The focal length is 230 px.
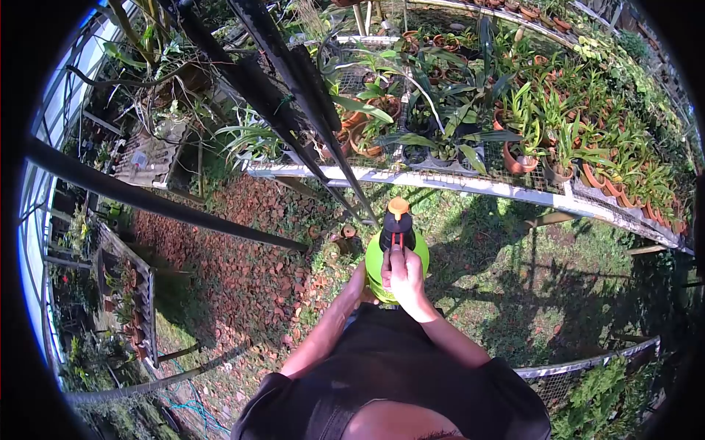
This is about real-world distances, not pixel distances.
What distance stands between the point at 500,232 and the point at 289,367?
1.400 m

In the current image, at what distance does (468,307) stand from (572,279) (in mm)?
872

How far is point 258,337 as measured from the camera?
1.351 m

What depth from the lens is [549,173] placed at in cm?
62.5

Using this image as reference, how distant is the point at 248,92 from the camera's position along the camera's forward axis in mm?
290

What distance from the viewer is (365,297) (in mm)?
563

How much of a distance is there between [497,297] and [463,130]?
107.6 cm

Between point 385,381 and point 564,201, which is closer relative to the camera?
point 385,381

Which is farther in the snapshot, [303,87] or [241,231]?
[241,231]

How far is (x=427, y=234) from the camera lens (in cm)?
139.1

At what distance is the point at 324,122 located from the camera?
0.375 m

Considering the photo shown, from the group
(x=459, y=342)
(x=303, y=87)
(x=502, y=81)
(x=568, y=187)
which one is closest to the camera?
(x=303, y=87)

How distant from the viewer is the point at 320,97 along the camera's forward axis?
1.050 ft

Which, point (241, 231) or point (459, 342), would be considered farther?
point (241, 231)

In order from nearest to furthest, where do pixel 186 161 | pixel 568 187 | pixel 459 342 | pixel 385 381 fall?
pixel 385 381
pixel 459 342
pixel 568 187
pixel 186 161

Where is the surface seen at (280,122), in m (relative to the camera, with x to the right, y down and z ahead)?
(-0.163, -0.199, 0.382)

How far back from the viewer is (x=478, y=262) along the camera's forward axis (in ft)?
4.313

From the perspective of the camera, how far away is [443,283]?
1.318 m

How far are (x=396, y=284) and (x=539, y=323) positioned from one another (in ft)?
4.951

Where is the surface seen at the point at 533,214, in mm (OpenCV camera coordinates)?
(1198, -78, 1283)

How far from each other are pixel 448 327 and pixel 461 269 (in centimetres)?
108.3

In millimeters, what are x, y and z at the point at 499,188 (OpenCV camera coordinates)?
(488, -135, 716)

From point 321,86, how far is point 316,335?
0.469 metres
